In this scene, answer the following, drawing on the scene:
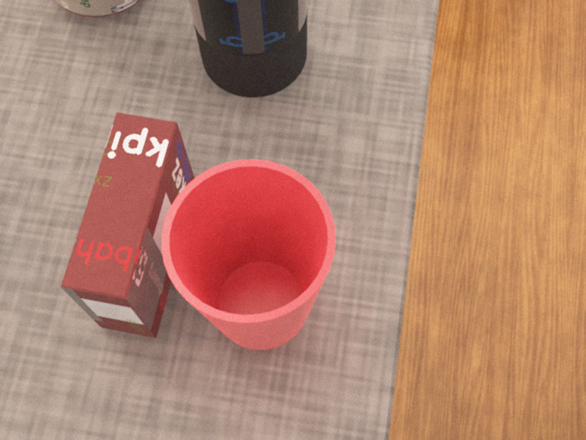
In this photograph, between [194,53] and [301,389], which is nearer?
[301,389]

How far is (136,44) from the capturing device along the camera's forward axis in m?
0.440

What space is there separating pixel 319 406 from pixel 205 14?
7.63 inches

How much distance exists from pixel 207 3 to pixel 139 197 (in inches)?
3.90

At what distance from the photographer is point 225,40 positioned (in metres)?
0.379

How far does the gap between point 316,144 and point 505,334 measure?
0.937m

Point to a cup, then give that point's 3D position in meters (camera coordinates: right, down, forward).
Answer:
[250, 249], at (-0.021, 0.014, 0.373)

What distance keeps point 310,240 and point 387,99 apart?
0.127 metres

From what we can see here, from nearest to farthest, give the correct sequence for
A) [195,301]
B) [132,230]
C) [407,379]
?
1. [195,301]
2. [132,230]
3. [407,379]

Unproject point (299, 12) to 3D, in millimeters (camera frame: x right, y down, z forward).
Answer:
(3, -102, 381)

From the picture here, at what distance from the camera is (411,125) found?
418 mm

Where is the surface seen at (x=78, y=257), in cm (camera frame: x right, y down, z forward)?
(-8.9, 1.5, 31.9)

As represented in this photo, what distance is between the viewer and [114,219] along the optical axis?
325mm

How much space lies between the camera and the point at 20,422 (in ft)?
1.186

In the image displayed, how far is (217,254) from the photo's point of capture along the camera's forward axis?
35.8cm

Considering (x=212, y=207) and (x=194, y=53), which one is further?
(x=194, y=53)

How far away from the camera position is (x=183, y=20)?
0.446 m

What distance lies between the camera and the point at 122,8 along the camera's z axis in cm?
44.2
